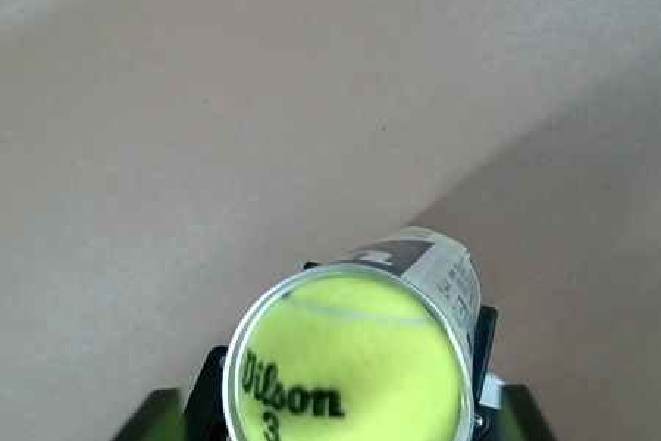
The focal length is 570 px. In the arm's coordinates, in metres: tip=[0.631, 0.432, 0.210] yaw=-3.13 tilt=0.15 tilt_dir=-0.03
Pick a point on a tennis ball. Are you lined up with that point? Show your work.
Tennis ball: at (347, 404)
Where the gripper would land: (342, 399)
Error right in the image ≈ 0.002 m
Error up in the image ≈ 0.001 m
Image right, in the arm's axes = (cos(yaw), sin(yaw)) = (cos(-3.13), sin(-3.13)) = (-1.000, -0.012)
Image up, in the arm's axes = (-sin(yaw), cos(yaw)) = (0.012, -1.000)
Move = error right · image right + error up · image up = 0.002 · (-1.000, -0.012) + 0.001 · (0.012, -1.000) = (-0.002, -0.001) m
Goal = tip + move = (0.631, 0.432) + (-0.002, -0.001) = (0.629, 0.431) m
Length of the move = √((-0.002)² + (-0.001)²) = 0.002 m
Lined up (within 0.02 m)? 0.002 < 0.02, so yes
